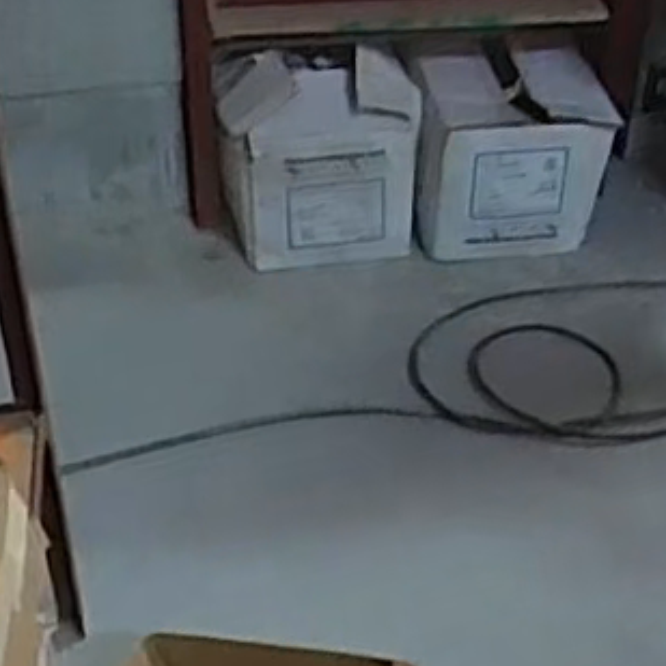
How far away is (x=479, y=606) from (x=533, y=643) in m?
0.07

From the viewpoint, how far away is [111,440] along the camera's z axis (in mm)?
1643

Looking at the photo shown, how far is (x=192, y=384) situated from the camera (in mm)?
1660

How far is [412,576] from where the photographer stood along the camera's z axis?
142.9 cm

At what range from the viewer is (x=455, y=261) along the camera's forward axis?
5.653 ft

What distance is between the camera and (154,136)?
1728 millimetres

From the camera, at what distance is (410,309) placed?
65.75 inches

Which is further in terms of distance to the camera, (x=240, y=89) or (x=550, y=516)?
(x=240, y=89)

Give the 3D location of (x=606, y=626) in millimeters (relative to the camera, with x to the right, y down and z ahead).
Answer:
(302, 322, 1333)

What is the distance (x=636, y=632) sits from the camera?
1.31 m

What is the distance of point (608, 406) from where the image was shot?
1578mm

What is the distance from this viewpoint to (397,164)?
165.8cm

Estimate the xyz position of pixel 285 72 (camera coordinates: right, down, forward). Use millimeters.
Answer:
(-65, -356, 1630)

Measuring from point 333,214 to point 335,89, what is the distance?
0.18 meters

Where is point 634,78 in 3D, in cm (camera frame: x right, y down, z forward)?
(43.2, -36.4, 168.4)

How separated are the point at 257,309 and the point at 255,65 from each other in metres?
0.34

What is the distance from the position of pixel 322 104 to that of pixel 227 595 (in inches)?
25.36

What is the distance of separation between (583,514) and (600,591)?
115 millimetres

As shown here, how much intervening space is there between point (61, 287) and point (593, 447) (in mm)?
736

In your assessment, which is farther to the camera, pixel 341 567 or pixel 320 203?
pixel 320 203

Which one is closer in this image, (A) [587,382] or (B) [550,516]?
(B) [550,516]
